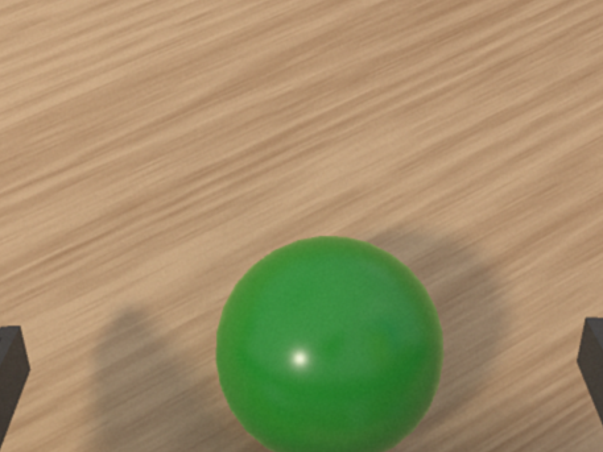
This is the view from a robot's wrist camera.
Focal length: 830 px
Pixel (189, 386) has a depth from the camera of 7 in.
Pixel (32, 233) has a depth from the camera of 7 in.
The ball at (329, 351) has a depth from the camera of 5 in.
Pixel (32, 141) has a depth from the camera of 7 in.
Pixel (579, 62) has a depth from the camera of 8 in.
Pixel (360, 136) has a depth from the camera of 8 in.
